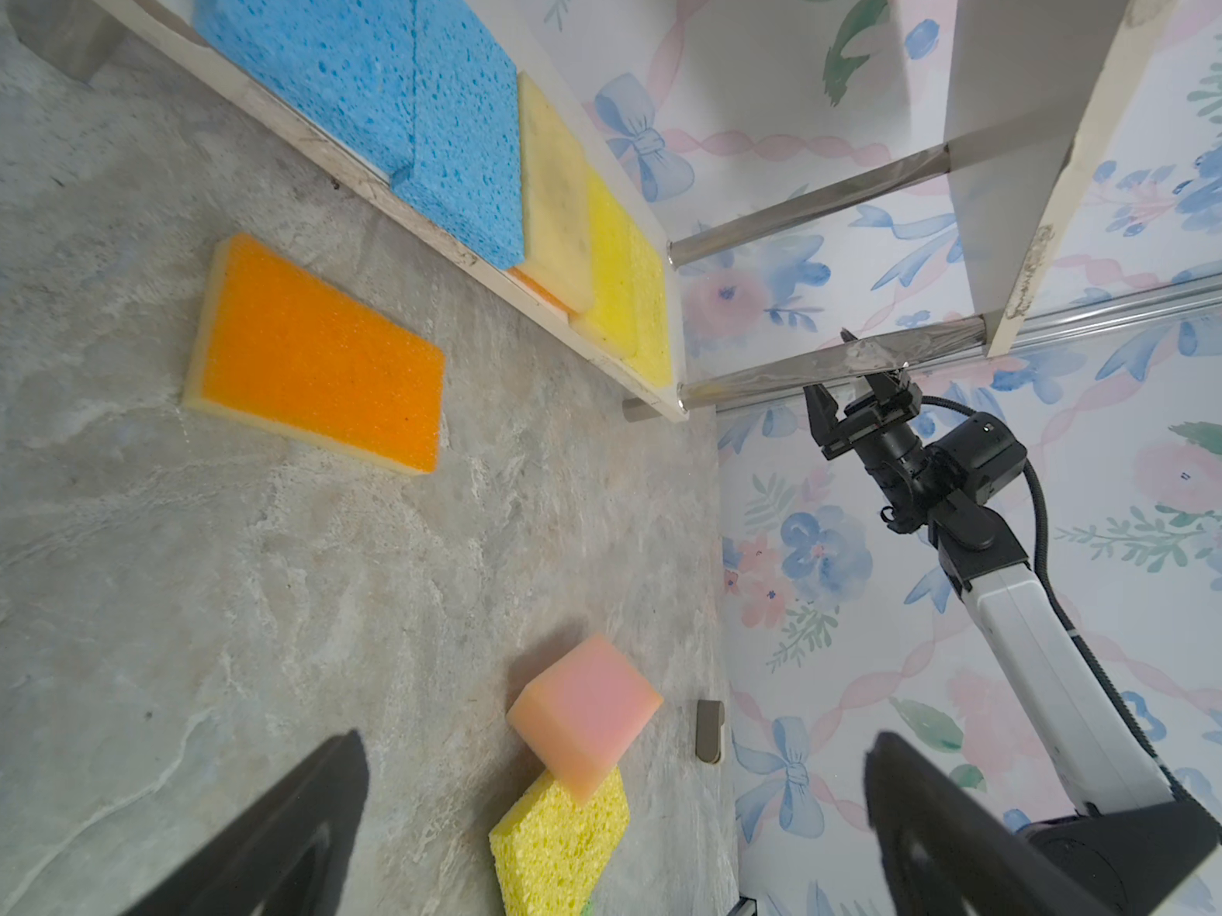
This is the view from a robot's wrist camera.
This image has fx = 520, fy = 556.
To reach the orange-faced sponge at pixel x=308, y=368, the yellow sponge at pixel x=556, y=209 would have to move horizontally in the image, toward the left.
Along the image's vertical axis, the orange-faced sponge at pixel x=308, y=368 is displaced from the yellow sponge at pixel x=556, y=209 in this direction: down.
